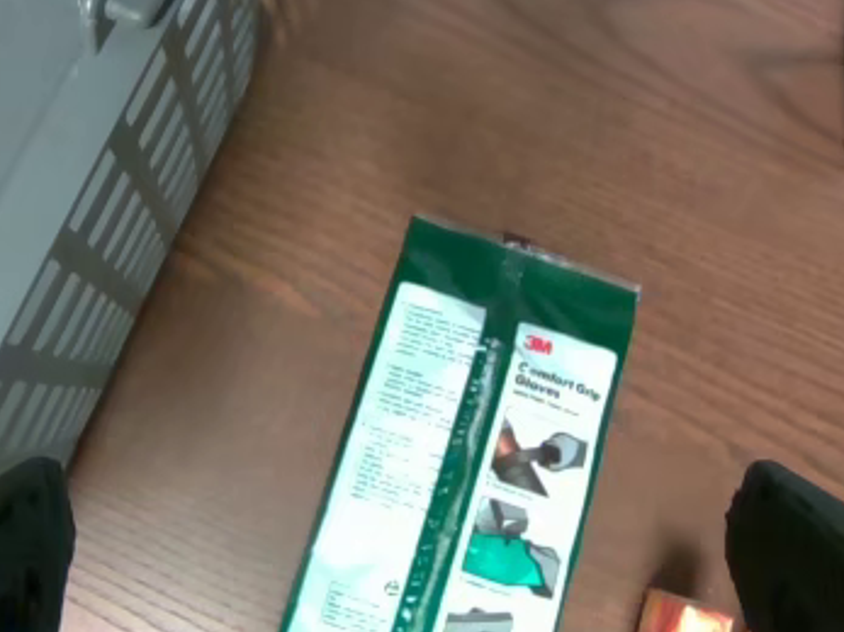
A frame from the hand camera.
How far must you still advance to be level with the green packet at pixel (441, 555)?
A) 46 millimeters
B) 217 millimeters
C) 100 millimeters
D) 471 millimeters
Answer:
B)
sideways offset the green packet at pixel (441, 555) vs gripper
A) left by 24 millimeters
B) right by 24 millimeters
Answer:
B)
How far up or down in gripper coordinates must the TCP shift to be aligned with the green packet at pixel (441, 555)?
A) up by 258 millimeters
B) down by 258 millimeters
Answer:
B)
